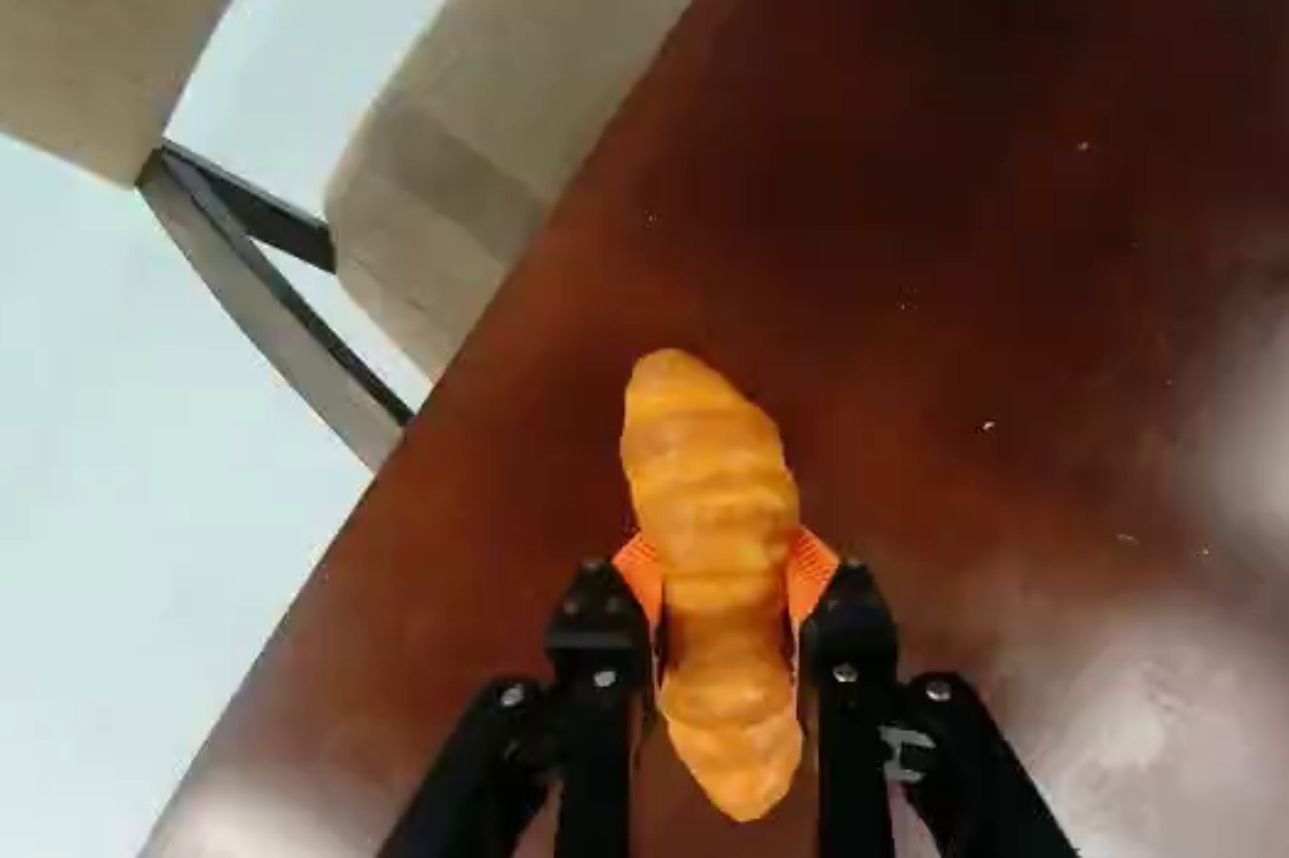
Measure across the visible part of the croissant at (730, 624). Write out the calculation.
True size ~ 13.1 cm
Edge pixels: (691, 356), (759, 815)
Apparent size = sqrt((759 - 691)**2 + (815 - 356)**2) = 464 px
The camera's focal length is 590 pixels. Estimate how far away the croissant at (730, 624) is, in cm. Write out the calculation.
Depth = focal length * true size / apparent size = 590 * 13.1 / 464 = 16.7 cm
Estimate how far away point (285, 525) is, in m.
0.893
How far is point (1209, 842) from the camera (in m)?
0.208
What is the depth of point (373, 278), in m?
0.466
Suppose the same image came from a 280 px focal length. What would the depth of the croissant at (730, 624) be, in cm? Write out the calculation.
Depth = focal length * true size / apparent size = 280 * 13.1 / 464 = 7.9 cm
